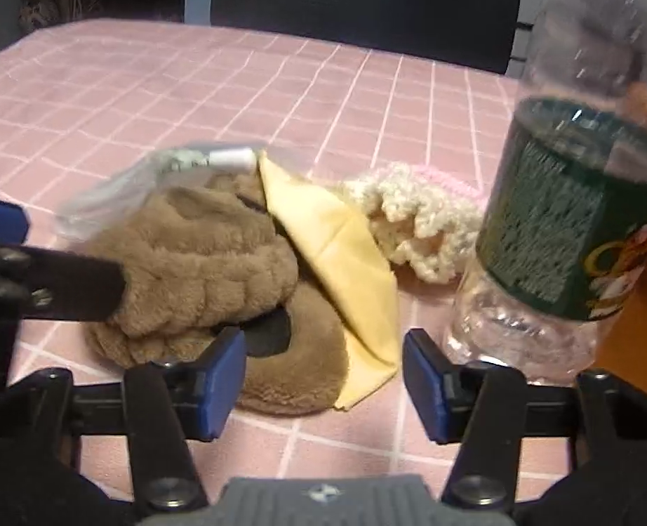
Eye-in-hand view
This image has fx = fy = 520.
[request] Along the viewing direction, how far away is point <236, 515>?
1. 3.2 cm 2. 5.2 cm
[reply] 2. 5.2 cm
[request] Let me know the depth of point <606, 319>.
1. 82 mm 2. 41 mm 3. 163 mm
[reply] 3. 163 mm
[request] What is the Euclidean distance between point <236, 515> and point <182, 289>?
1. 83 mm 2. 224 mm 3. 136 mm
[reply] 3. 136 mm
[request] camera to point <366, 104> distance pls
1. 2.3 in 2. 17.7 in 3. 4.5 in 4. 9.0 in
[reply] 2. 17.7 in
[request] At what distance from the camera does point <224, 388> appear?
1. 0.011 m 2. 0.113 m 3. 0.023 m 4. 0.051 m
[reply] 2. 0.113 m
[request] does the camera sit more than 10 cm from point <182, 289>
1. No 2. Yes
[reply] 2. Yes
